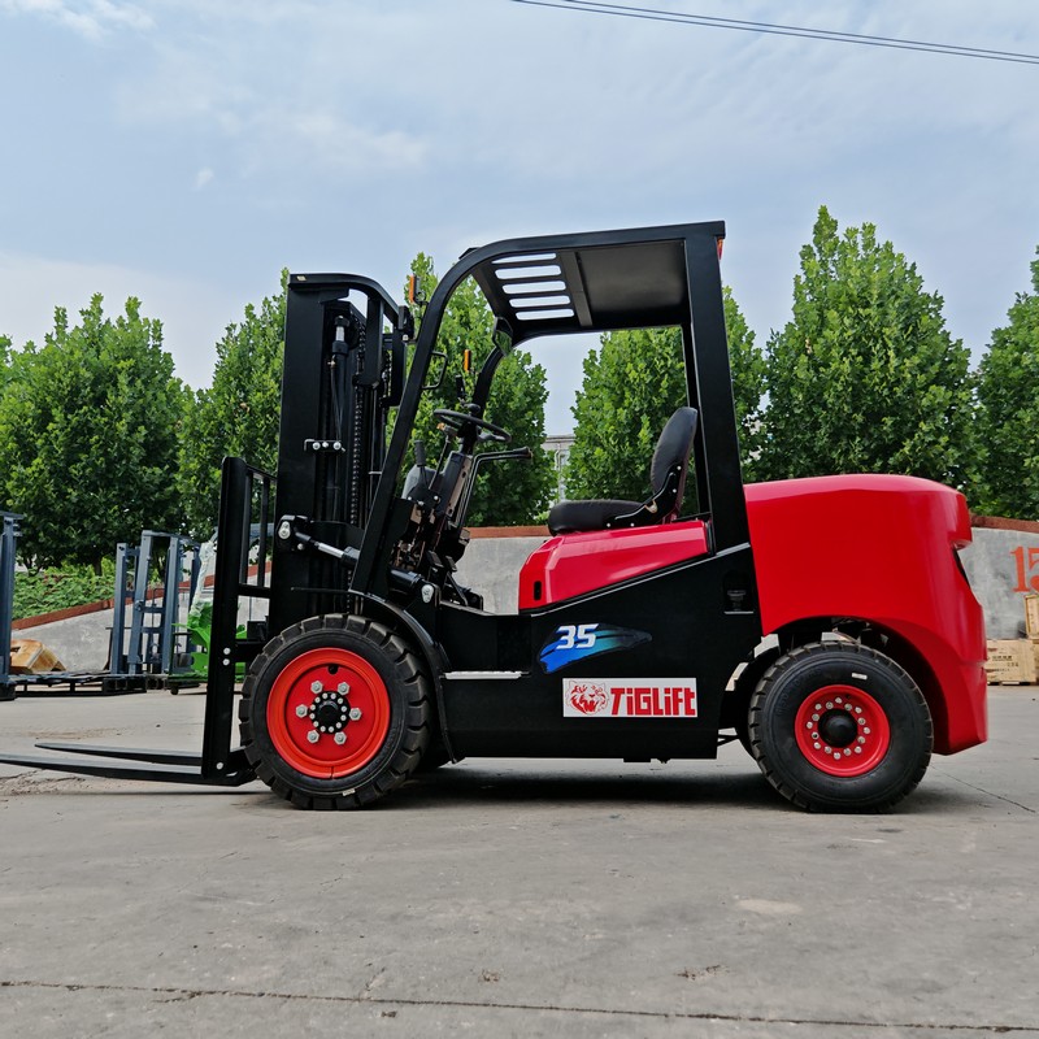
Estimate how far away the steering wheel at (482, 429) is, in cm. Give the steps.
Opposite edges: (434, 417), (511, 438)
Actual span ≈ 33.7 cm
Span in pixels = √((511 - 434)² + (438 - 417)²) = 80 px
Focal length ≈ 960 px
Distance from the camera = focal length × actual span / span in pixels = 960 × 33.7 / 80 = 404.4 cm
